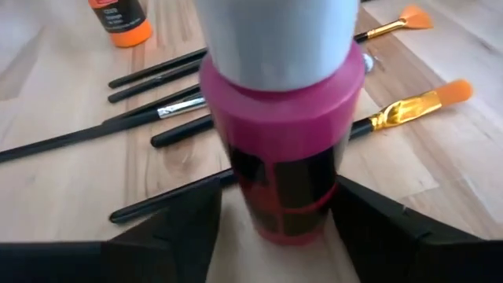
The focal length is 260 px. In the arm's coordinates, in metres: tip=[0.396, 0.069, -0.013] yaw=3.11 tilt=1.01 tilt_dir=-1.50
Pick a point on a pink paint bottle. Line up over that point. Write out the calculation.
Pink paint bottle: at (280, 129)
Where the gripper would land: (281, 186)
Error right in the image ≈ 0.004 m
Error up in the image ≈ -0.022 m, ignoring height (the point only appears above the landing spot because of the viewpoint)
Image right, in the arm's axes = (cos(yaw), sin(yaw)) = (cos(3.11), sin(3.11)) = (-1.000, 0.032)
Image up, in the arm's axes = (-sin(yaw), cos(yaw)) = (-0.032, -1.000)
Move = error right * image right + error up * image up = 0.004 * (-1.000, 0.032) + (-0.022) * (-0.032, -1.000) = (-0.003, 0.022) m
Goal = tip + move = (0.396, 0.069) + (-0.003, 0.022) = (0.393, 0.091) m
Length of the move = sqrt((-0.003)^2 + 0.022^2) = 0.022 m
Lined up before moving (within 0.02 m)? 0.022 >= 0.02, so no
